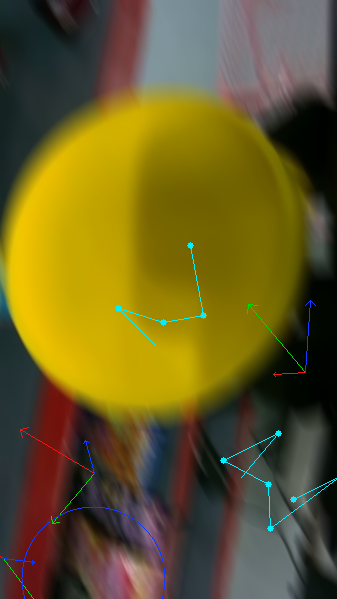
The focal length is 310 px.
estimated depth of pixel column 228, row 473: 1.017 m
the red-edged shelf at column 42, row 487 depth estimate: 0.326 m
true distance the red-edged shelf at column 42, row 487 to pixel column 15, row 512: 0.035 m
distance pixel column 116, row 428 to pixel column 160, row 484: 0.158 m
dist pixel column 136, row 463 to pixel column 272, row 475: 0.593 m
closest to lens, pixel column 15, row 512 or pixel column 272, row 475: pixel column 15, row 512
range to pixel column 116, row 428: 0.729 m
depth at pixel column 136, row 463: 0.697 m
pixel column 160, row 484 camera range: 0.698 m
